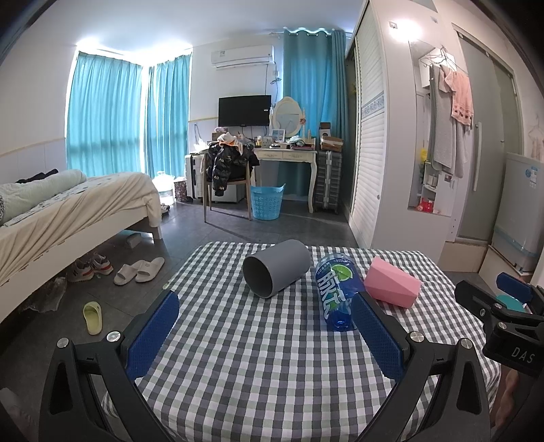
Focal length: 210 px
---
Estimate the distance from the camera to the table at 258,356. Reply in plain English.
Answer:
Maybe 22 cm.
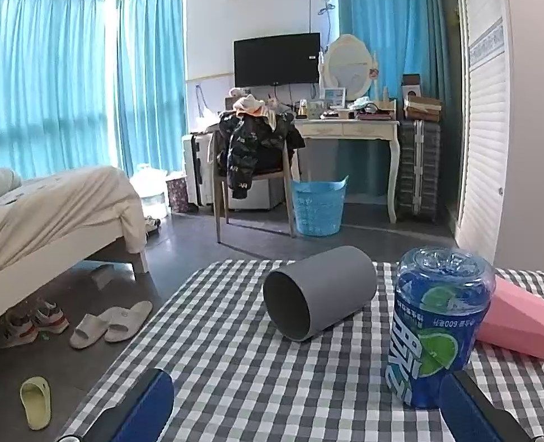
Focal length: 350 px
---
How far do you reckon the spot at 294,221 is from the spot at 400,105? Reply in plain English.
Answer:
The distance is about 123 cm.
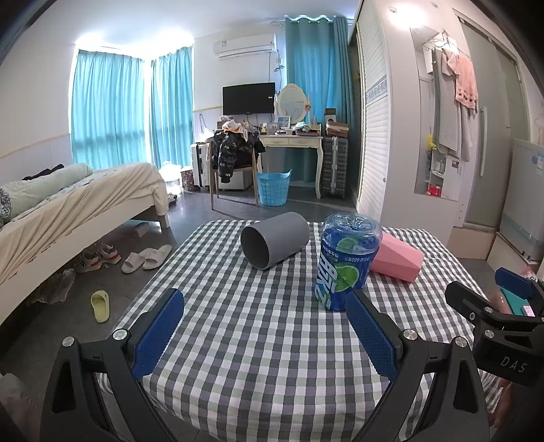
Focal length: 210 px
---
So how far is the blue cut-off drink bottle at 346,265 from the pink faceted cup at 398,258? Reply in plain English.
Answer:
I'd say 12 cm.
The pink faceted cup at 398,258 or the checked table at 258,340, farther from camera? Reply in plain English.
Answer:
The pink faceted cup, by depth.
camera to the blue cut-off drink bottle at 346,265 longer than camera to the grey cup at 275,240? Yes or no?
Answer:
No.
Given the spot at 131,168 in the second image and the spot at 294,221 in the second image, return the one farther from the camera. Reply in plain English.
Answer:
My answer is the spot at 131,168 in the second image.
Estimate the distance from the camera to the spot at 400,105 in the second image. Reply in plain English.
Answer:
237 cm or so.
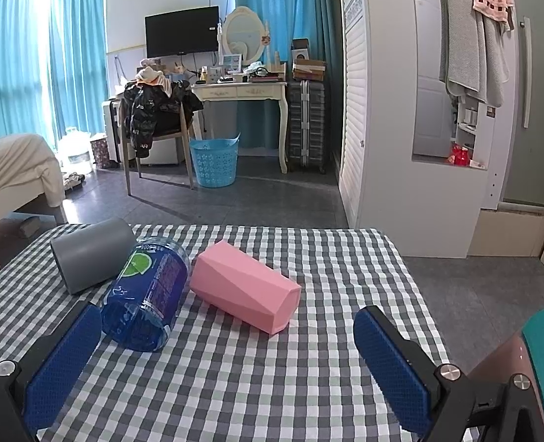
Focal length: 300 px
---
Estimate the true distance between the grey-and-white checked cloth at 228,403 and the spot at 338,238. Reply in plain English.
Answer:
29 cm or so.
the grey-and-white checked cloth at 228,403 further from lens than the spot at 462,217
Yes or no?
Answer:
No.
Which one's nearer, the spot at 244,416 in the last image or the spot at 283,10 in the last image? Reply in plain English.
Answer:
The spot at 244,416 in the last image is the nearer one.
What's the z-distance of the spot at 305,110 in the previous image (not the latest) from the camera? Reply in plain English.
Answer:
Around 224 cm.
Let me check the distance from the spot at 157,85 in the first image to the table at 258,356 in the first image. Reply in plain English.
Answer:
About 409 cm.
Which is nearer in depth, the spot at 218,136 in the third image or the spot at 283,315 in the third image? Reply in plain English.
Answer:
The spot at 283,315 in the third image is the nearer one.
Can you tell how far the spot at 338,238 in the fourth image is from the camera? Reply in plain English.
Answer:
It's roughly 44 cm from the lens.
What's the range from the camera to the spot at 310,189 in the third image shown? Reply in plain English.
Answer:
Roughly 256 cm.
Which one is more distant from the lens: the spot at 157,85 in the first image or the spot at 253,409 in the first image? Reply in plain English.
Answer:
That's the spot at 157,85 in the first image.
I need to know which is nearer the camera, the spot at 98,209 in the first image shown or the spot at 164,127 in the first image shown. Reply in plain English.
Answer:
the spot at 98,209 in the first image shown
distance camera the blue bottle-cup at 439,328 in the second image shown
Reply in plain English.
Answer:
I'd say 19 cm.
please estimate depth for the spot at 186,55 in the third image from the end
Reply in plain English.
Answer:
I'd estimate 300 cm.
